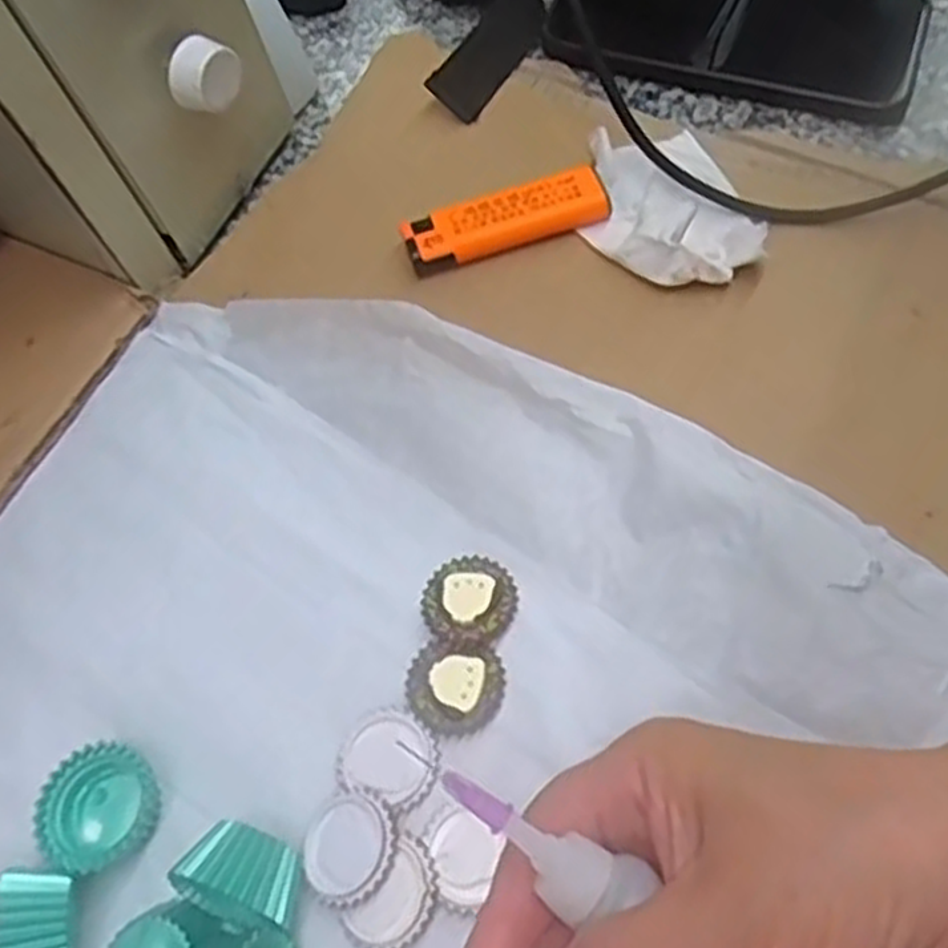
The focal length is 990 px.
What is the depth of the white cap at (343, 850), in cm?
27.3
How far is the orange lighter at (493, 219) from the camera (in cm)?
38.6
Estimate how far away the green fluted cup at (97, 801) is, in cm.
28.5
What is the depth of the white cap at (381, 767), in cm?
28.6
